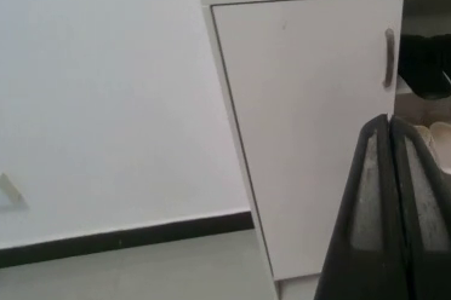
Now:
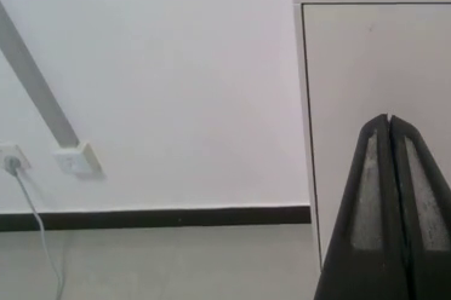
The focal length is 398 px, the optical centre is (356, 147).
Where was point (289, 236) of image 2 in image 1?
[238, 243]
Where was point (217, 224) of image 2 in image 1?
[161, 241]
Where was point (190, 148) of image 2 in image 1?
[121, 165]
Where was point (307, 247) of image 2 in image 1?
[255, 253]
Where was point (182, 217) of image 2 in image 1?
[122, 238]
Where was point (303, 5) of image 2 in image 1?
[212, 7]
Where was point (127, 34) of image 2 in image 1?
[34, 51]
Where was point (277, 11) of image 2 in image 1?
[195, 16]
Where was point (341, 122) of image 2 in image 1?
[268, 121]
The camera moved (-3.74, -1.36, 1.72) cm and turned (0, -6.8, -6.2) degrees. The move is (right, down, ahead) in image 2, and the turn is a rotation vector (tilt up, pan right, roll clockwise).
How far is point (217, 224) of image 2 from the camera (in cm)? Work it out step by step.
In image 1: (161, 241)
Lens distortion: small
Corrected for the turn = (161, 241) rotated by (0, 6.8, 6.2) degrees = (208, 218)
Parallax in x = 208 - 217 = -9 px, too small to triangulate
Estimated depth ~ 128.0 cm
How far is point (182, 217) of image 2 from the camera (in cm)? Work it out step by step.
In image 1: (122, 238)
Lens distortion: small
Corrected for the turn = (122, 238) rotated by (0, 6.8, 6.2) degrees = (174, 211)
Parallax in x = 174 - 182 = -8 px, too small to triangulate
Estimated depth ~ 125.0 cm
